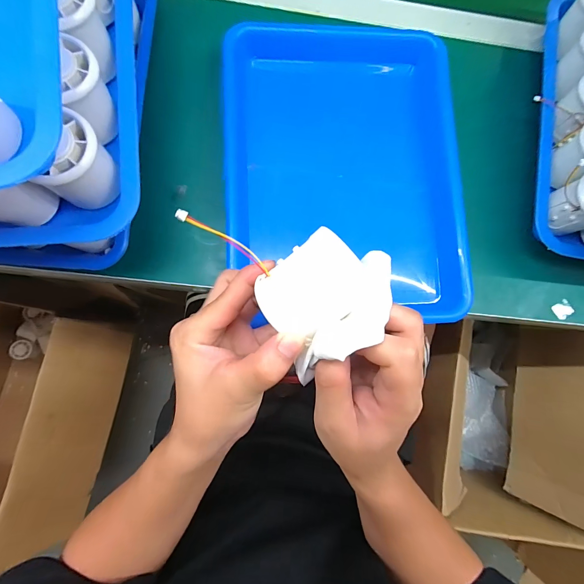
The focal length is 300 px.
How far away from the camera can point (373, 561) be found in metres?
0.253

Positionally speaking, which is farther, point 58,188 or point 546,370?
point 546,370

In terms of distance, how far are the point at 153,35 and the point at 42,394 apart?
632 mm

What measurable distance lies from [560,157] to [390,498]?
400mm

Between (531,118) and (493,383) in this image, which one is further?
(493,383)

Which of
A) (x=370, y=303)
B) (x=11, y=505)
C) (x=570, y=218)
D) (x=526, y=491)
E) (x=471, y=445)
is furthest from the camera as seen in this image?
(x=471, y=445)

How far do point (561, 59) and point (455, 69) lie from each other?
4.42 inches

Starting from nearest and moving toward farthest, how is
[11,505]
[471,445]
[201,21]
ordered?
1. [201,21]
2. [11,505]
3. [471,445]

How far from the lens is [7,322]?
900mm

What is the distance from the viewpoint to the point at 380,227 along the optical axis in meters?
0.359

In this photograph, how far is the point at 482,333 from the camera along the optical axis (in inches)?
37.48

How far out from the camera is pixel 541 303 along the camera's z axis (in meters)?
0.344

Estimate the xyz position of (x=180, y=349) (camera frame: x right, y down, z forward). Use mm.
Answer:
(-74, 38, 199)

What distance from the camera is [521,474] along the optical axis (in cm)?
74.7

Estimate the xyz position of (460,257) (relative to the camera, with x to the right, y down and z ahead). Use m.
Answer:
(0.179, -0.037, 0.319)

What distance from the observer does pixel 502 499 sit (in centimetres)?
73.6

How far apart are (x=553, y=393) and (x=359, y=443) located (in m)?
0.822

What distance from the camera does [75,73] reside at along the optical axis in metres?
0.216

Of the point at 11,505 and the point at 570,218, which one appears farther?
the point at 11,505

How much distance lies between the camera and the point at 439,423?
2.112 ft

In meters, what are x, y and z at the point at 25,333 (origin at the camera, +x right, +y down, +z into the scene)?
(-0.793, 0.122, 0.891)

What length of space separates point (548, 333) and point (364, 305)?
821 millimetres
